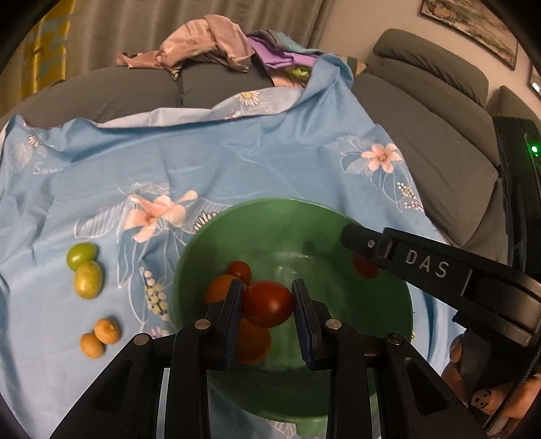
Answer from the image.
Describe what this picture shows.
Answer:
A black gripper holds a round red object over a green bowl on a blue floral cloth, with small green and orange fruit-like objects to the left and a grey sofa behind.
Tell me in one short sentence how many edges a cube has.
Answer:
A cube has twelve edges.
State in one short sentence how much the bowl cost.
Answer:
I can't tell the bowl's price from a photo.
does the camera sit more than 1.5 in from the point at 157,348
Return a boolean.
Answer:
true
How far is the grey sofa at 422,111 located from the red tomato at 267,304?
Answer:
about 32.2 in
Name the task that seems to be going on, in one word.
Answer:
Sorting
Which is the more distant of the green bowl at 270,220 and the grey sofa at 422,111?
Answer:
the grey sofa
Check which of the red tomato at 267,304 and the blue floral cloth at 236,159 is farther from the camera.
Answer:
the blue floral cloth
